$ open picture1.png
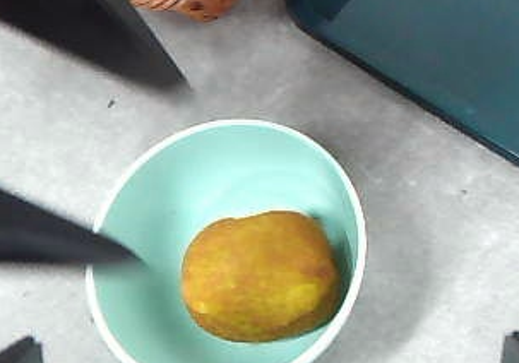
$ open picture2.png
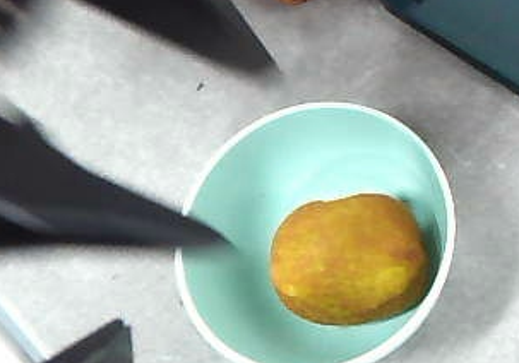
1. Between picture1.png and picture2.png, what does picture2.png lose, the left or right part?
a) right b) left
a
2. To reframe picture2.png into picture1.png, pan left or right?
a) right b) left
a
